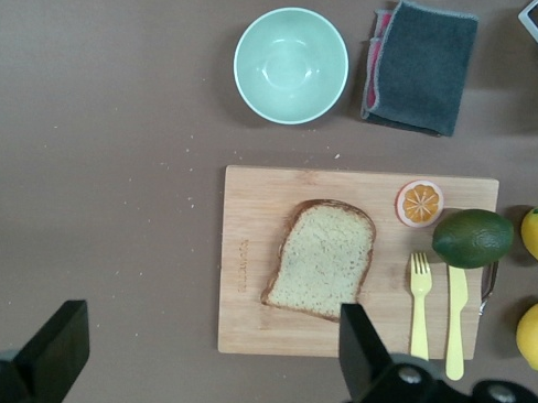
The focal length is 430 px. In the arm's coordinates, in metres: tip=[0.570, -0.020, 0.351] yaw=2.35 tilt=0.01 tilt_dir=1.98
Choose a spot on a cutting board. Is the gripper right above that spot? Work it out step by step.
Cutting board: pixel (261, 195)
Going straight down, the gripper lands at: (230, 174)
Error right in the image ≈ 0.036 m
Error up in the image ≈ -0.026 m
Image right, in the arm's axes = (cos(yaw), sin(yaw)) = (cos(2.35), sin(2.35)) = (-0.703, 0.711)
Image up, in the arm's axes = (-sin(yaw), cos(yaw)) = (-0.711, -0.703)
Move = error right × image right + error up × image up = 0.036 × (-0.703, 0.711) + (-0.026) × (-0.711, -0.703) = (-0.007, 0.044) m
Target = tip + move = (0.570, -0.020) + (-0.007, 0.044) = (0.563, 0.024) m
Length of the move = √((-0.007)² + 0.044²) = 0.045 m
Lined up (within 0.02 m)? 0.045 ≥ 0.02, so no
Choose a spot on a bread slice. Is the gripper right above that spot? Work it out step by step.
Bread slice: pixel (325, 252)
Going straight down, the gripper lands at: (230, 174)
Error right in the image ≈ 0.110 m
Error up in the image ≈ -0.093 m
Image right, in the arm's axes = (cos(yaw), sin(yaw)) = (cos(2.35), sin(2.35)) = (-0.703, 0.711)
Image up, in the arm's axes = (-sin(yaw), cos(yaw)) = (-0.711, -0.703)
Move = error right × image right + error up × image up = 0.110 × (-0.703, 0.711) + (-0.093) × (-0.711, -0.703) = (-0.011, 0.144) m
Target = tip + move = (0.570, -0.020) + (-0.011, 0.144) = (0.559, 0.124) m
Length of the move = √((-0.011)² + 0.144²) = 0.144 m
Lined up (within 0.02 m)? 0.144 ≥ 0.02, so no
